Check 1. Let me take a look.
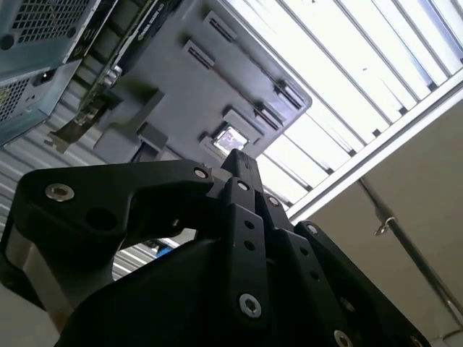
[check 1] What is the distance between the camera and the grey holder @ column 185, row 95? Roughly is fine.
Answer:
~34 cm.
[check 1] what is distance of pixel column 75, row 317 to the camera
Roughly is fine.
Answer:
~5 cm.
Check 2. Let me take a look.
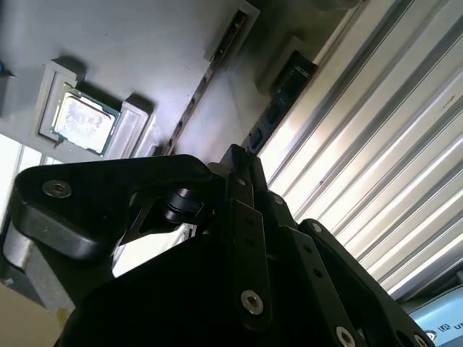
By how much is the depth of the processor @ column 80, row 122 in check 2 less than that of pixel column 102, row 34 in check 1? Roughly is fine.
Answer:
14 cm.
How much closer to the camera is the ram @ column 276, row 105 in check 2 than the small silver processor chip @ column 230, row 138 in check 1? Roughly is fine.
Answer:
21 cm.
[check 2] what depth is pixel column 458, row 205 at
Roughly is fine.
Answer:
~24 cm.
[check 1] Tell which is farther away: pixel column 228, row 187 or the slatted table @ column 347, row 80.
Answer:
The slatted table @ column 347, row 80.
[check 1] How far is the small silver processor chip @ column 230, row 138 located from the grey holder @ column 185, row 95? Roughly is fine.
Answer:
~8 cm.
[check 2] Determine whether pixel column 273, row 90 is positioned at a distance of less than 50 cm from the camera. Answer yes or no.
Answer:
Yes.
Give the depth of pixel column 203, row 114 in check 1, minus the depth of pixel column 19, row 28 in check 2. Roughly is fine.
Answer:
19 cm.
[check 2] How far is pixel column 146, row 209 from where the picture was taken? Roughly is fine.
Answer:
~10 cm.
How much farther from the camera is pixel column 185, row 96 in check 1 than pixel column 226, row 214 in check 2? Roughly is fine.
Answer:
25 cm.
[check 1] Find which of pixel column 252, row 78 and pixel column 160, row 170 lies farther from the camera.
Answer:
Pixel column 252, row 78.
